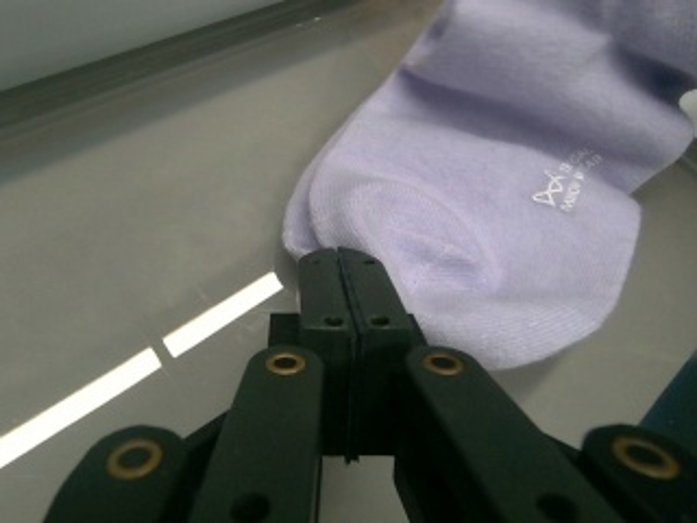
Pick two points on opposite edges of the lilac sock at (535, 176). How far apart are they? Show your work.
True size ≈ 7.6 cm
Opposite edges: (383, 86), (635, 235)
Size in pixels = sqrt((635 - 383)^2 + (235 - 86)^2) = 293 px
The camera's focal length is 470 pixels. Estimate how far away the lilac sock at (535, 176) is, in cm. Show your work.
Depth = focal length * true size / size in pixels = 470 * 7.6 / 293 = 12.2 cm
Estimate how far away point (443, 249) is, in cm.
11.0
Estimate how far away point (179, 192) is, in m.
0.128
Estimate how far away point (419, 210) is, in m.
0.114
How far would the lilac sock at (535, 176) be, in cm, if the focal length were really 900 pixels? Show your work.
Depth = focal length * true size / size in pixels = 900 * 7.6 / 293 = 23.3 cm
